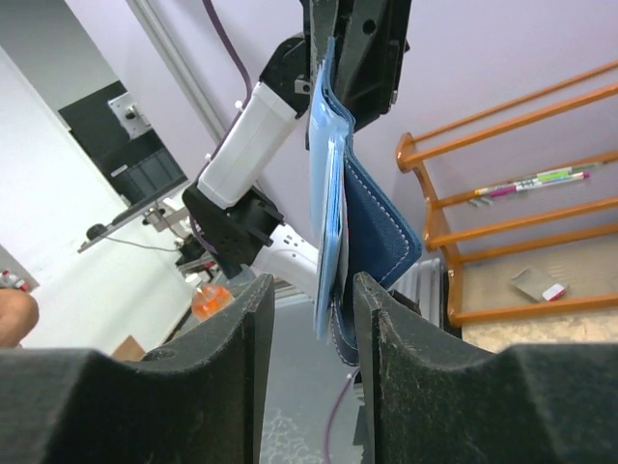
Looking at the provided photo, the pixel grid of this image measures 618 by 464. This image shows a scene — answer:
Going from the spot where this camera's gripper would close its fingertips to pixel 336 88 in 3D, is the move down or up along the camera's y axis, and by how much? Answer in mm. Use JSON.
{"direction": "up", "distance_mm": 106}

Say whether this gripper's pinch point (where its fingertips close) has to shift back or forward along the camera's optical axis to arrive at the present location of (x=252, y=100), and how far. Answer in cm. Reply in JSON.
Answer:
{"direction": "forward", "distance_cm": 24.2}

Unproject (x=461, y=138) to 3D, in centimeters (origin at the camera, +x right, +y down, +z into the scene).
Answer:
(21.4, -14.4, 55.5)

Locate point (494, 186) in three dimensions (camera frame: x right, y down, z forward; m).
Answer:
(0.312, -0.089, 0.656)

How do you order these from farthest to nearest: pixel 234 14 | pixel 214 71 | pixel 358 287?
pixel 214 71 → pixel 234 14 → pixel 358 287

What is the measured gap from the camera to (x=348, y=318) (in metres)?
0.158

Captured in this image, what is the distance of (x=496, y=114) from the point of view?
59.6 centimetres

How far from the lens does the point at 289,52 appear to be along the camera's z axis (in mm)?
344

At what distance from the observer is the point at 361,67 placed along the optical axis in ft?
0.847

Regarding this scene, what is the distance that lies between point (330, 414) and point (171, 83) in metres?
0.810

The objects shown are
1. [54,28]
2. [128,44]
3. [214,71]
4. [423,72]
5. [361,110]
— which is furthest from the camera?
[54,28]

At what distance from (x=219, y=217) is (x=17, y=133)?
2711mm

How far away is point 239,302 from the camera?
0.110 m

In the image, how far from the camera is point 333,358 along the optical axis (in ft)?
2.413

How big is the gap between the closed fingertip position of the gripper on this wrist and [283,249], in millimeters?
370

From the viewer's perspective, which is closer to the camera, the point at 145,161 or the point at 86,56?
the point at 145,161

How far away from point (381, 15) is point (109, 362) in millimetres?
250

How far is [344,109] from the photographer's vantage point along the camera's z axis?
0.580ft

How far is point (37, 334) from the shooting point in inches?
87.71

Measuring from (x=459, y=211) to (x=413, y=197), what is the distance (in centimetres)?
9.3

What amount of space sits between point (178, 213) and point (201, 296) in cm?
44.5

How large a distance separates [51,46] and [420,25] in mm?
3127

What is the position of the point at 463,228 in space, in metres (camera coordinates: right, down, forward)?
(0.280, -0.016, 0.716)

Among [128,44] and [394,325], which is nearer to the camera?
[394,325]

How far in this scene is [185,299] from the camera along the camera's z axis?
3207mm

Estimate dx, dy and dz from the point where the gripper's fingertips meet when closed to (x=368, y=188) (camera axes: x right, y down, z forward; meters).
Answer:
(0.021, -0.034, -0.006)
